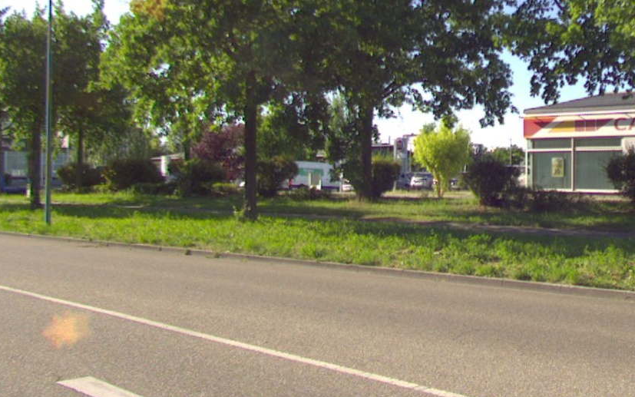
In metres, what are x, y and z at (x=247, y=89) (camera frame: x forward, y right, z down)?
(18.12, -1.56, -2.47)

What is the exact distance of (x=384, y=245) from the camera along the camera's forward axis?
15.2m

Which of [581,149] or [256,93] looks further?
[581,149]

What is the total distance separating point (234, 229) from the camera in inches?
770

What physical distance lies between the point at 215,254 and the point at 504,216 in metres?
10.6

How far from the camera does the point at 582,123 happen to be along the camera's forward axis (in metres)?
33.7

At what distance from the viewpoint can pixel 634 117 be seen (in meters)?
31.8

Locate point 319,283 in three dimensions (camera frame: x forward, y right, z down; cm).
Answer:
(1222, 7, 129)

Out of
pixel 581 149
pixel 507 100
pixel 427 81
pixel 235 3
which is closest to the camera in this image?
pixel 235 3

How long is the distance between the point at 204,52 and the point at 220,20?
9.84 feet

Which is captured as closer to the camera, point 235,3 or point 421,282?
point 421,282

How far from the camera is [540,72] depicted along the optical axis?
23257mm

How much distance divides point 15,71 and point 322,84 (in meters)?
14.9

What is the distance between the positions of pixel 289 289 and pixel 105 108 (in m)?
38.4

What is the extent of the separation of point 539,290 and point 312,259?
16.7 ft

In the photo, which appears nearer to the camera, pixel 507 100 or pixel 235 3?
pixel 235 3

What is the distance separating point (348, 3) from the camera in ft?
65.1

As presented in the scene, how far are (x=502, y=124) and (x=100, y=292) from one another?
21.3 m

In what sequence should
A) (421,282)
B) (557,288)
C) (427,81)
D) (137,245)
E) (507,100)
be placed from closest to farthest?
(557,288) → (421,282) → (137,245) → (427,81) → (507,100)

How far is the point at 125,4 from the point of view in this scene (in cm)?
2239

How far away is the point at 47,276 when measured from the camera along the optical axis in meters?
13.3

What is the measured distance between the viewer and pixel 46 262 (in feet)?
52.4

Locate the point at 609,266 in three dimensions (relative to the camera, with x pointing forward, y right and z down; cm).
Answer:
(1134, 449, 103)
